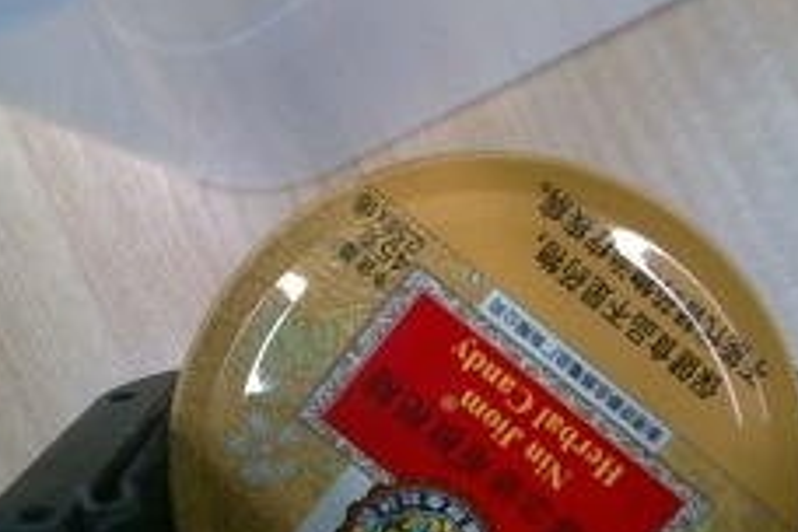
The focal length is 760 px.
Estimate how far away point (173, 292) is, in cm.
12.9
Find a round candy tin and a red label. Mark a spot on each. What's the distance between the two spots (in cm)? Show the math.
Round candy tin: pixel (491, 418), depth ≈ 7.2 cm
Red label: pixel (439, 411), depth ≈ 7.2 cm
Offset across the image ≈ 0.5 cm
Depth offset = 7.2 − 7.2 = 0.0 cm
Straight-line distance = √(offset across the image² + depth offset²) = √(0.5² + 0.0²) = 0.5 cm
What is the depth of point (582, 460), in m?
0.073
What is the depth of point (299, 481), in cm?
7.4
